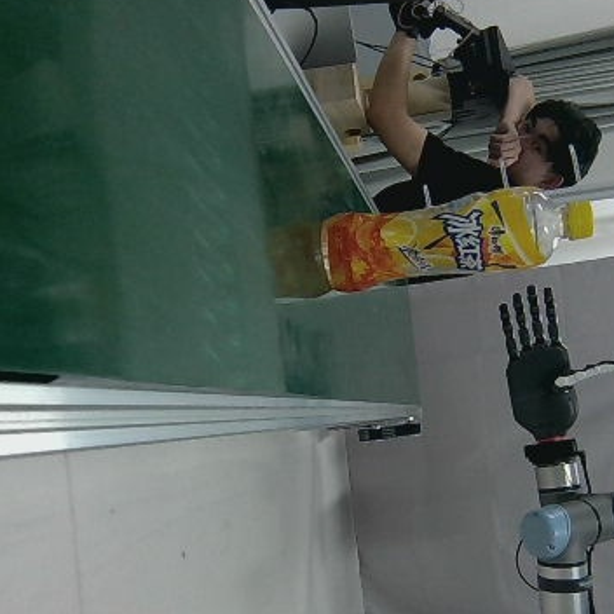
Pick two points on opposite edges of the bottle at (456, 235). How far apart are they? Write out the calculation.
Physical size ≈ 5.4 cm
Endpoints: (452, 202), (462, 272)
Size in the image = √((462 - 452)² + (272 - 202)²) = 71 px
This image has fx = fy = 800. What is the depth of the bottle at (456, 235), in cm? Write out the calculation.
Depth = focal length · physical size / size in the image = 800 · 5.4 / 71 = 60.8 cm
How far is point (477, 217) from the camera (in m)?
0.614
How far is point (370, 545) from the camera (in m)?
1.763
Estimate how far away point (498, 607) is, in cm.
171.3
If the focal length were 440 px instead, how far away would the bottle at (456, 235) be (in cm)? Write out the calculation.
Depth = focal length · physical size / size in the image = 440 · 5.4 / 71 = 33.5 cm
